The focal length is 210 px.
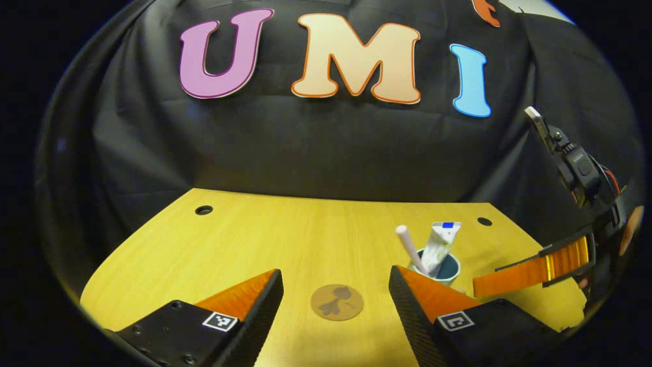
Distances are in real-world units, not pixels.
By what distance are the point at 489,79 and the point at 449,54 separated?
0.613 ft

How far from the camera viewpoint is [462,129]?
20.52 inches

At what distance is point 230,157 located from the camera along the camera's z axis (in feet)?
1.813

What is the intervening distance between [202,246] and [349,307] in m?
0.329

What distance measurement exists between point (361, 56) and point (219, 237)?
23.88 inches

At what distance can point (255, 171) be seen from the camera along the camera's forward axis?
1.900ft

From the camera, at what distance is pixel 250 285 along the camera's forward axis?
0.112m

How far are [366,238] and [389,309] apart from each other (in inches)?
8.42

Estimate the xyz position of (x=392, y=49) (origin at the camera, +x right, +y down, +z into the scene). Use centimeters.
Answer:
(17.0, -40.7, 42.2)

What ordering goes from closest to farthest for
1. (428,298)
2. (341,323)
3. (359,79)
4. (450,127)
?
(428,298) → (341,323) → (359,79) → (450,127)

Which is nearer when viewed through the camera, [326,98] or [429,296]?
[429,296]

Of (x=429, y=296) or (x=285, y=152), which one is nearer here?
(x=429, y=296)

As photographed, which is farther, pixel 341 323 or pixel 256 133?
pixel 256 133

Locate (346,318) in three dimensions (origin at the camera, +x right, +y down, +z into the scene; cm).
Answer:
(2.6, 22.5, 24.3)

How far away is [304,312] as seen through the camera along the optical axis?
0.257m

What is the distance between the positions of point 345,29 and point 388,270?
0.650m

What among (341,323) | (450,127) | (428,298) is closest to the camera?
(428,298)

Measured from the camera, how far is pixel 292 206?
579 millimetres

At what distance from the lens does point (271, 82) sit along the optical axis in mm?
457

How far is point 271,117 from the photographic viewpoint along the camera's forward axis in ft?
1.652

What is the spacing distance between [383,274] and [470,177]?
522 millimetres

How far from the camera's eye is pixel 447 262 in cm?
25.5

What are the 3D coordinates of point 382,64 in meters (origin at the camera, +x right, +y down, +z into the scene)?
(0.143, -0.354, 0.443)
